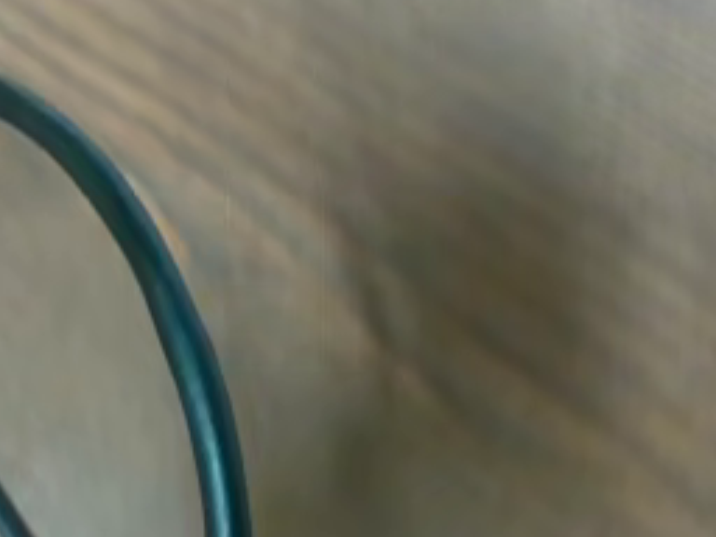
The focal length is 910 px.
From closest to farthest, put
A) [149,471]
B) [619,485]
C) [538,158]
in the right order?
[149,471] → [619,485] → [538,158]

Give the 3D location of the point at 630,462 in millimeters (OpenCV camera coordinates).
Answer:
(67, 49, 236)

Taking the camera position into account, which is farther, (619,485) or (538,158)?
(538,158)

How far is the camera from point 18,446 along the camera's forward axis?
205mm

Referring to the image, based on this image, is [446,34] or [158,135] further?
[446,34]

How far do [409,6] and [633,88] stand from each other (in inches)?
2.68

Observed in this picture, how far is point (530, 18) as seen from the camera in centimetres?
28.0

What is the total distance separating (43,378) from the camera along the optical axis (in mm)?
212

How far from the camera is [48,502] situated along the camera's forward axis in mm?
202

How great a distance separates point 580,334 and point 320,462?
0.254ft

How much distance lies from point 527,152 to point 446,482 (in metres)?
0.096

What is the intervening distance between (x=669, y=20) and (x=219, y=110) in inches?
5.44

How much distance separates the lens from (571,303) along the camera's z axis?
0.249 metres

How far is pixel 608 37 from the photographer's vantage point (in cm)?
28.3

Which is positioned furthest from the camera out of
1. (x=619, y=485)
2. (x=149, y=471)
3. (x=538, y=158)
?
(x=538, y=158)

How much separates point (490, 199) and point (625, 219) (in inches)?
1.48

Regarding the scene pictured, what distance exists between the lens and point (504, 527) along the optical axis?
0.223 metres

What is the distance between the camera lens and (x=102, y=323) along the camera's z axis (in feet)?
0.723

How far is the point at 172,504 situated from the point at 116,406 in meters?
0.027

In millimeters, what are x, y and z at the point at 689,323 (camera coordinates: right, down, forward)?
(86, 15, 254)

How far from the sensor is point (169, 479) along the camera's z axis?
0.210 meters

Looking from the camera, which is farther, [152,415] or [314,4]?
[314,4]

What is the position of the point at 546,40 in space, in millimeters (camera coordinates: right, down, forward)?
(53, -65, 278)
